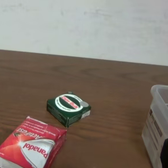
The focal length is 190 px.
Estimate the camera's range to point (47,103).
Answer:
~35.9 cm
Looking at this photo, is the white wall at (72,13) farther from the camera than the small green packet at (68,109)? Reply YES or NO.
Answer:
YES
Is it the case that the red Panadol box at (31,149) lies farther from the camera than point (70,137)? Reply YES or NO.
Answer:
NO
